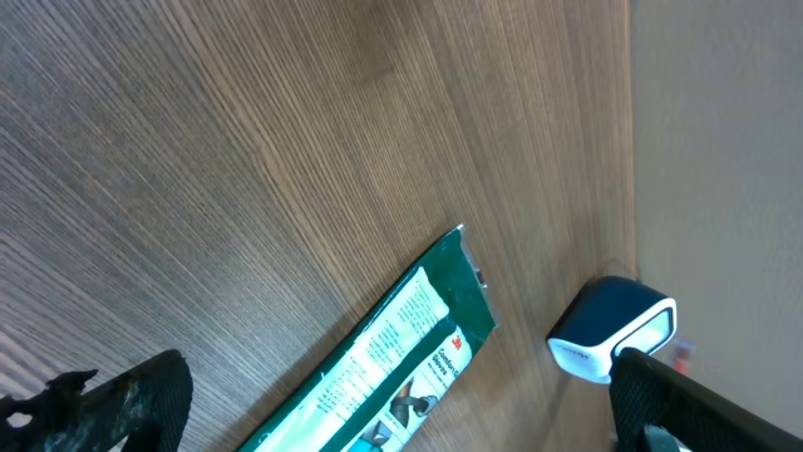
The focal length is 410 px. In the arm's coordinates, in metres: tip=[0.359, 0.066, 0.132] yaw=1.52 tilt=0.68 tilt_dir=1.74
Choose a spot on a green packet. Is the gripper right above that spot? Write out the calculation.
Green packet: pixel (358, 408)
Where the gripper would land: (223, 220)
Offset right in the image ~ 0.069 m
Offset up in the image ~ -0.149 m
Image right, in the arm's axes = (cos(yaw), sin(yaw)) = (cos(1.52), sin(1.52)) = (0.051, 0.999)
Image up, in the arm's axes = (-sin(yaw), cos(yaw)) = (-0.999, 0.051)
Move = offset right * image right + offset up * image up = 0.069 * (0.051, 0.999) + (-0.149) * (-0.999, 0.051) = (0.152, 0.061) m
Target = tip + move = (0.359, 0.066) + (0.152, 0.061) = (0.511, 0.127) m
Length of the move = sqrt(0.152**2 + 0.061**2) = 0.164 m
Lined up (within 0.02 m)? 0.164 >= 0.02, so no
